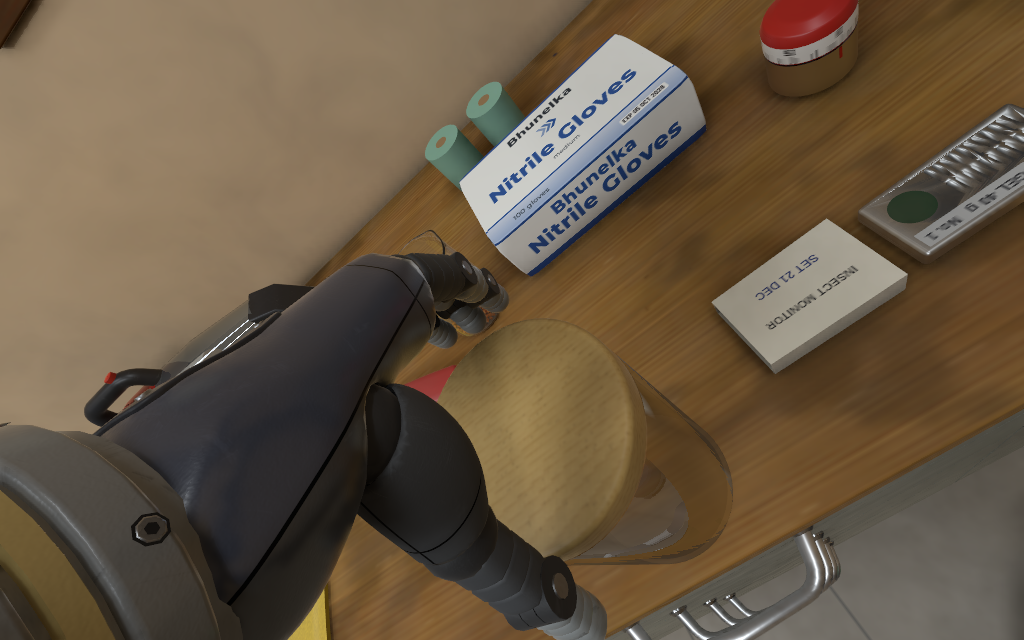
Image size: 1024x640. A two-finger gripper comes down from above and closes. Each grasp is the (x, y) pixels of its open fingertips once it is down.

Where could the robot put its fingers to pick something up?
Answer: [[759, 262], [852, 344]]

